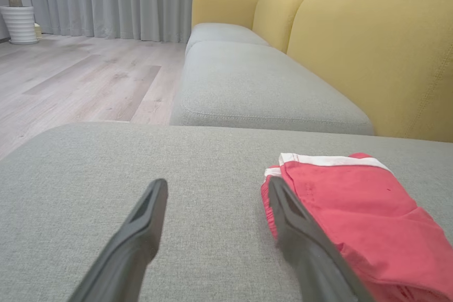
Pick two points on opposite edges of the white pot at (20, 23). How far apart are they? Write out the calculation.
Physical size ≈ 27.5 cm
Edges: (7, 26), (34, 22)
Apparent size = sqrt((34 - 7)^2 + (26 - 22)^2) = 27 px
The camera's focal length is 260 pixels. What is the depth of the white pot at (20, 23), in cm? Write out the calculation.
Depth = focal length * physical size / apparent size = 260 * 27.5 / 27 = 264.8 cm
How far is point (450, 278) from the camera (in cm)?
17.0
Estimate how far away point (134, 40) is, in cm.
338.8
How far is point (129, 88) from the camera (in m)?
1.760
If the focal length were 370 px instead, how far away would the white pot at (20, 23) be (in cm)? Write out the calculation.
Depth = focal length * physical size / apparent size = 370 * 27.5 / 27 = 376.9 cm
